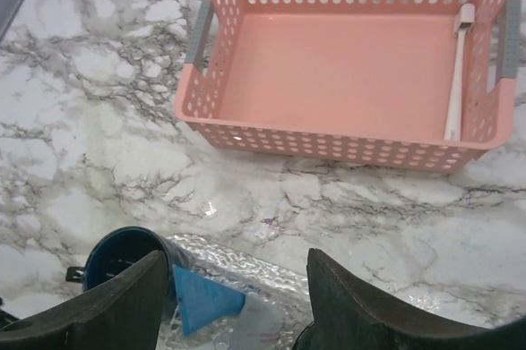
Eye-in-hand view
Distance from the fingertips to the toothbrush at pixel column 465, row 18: 391 millimetres.
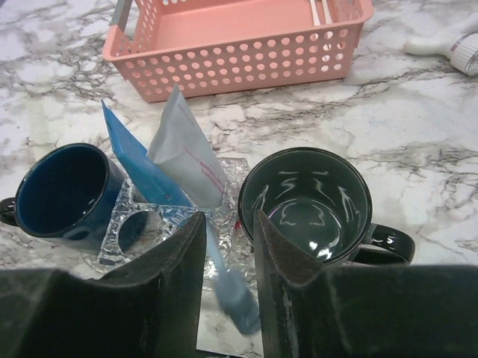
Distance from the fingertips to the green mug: 132 millimetres.
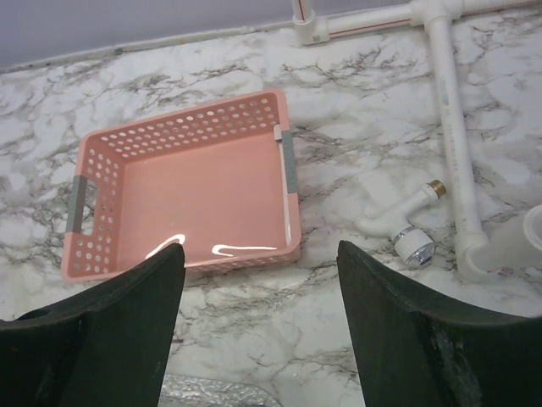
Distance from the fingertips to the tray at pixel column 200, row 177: 362 millimetres.
